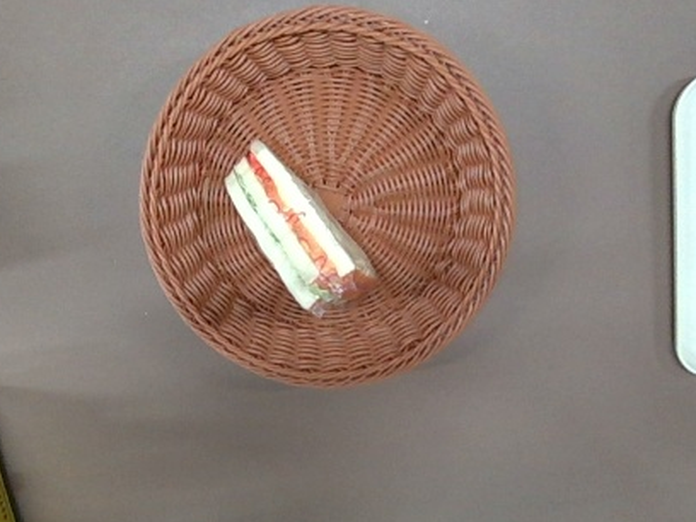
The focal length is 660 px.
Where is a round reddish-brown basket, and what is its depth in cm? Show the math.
Pixel: (432, 171)
Edge pixels: (327, 7), (327, 386)
Apparent span = 386 - 7 = 379 px
Actual span: about 29.1 cm
Distance from the camera = focal length * actual span / apparent span = 660 * 29.1 / 379 = 50.7 cm
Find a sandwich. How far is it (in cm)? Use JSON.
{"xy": [299, 229], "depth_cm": 47.7}
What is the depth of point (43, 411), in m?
0.627
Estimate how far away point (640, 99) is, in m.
0.543
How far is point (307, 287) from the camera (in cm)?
46.3
